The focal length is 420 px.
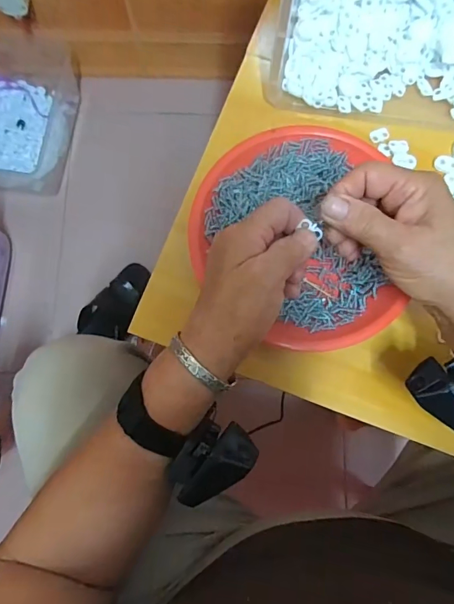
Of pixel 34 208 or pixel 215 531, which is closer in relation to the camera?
pixel 215 531

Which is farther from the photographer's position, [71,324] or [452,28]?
[71,324]

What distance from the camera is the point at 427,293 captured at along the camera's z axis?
26.4 cm

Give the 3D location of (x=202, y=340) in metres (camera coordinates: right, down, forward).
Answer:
(-0.016, 0.025, 0.267)

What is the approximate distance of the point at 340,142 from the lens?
14.49 inches

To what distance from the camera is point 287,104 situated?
39.7 centimetres

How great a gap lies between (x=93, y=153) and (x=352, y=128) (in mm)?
745

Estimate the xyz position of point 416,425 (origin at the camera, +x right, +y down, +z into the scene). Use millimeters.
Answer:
(162, 106, 357)

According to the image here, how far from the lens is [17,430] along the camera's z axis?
0.371 m

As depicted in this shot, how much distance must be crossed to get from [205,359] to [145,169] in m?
0.899

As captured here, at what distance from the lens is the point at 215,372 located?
26.8cm

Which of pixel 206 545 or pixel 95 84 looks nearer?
pixel 206 545

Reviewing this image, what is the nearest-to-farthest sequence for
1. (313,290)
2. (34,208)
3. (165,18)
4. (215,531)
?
1. (313,290)
2. (215,531)
3. (165,18)
4. (34,208)

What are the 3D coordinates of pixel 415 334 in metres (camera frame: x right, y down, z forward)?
(0.162, 0.029, 0.360)

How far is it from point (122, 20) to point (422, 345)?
0.837 meters

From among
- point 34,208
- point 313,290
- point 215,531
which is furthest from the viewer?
point 34,208

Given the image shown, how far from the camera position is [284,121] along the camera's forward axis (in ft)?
1.330

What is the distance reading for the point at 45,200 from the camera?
0.921m

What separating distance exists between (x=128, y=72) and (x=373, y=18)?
0.783 m

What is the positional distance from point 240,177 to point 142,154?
2.507 ft

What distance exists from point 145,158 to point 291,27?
0.732 m

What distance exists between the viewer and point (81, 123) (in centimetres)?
96.1

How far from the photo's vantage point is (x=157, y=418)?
0.901ft
